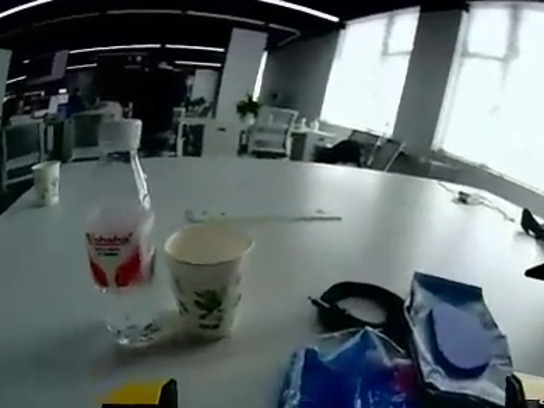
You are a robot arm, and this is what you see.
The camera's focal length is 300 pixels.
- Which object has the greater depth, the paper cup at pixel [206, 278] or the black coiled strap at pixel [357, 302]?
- The black coiled strap is farther.
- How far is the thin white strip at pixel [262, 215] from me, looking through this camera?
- Somewhere near 54 centimeters.
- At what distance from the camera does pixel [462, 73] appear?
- I'd estimate 228 centimeters.
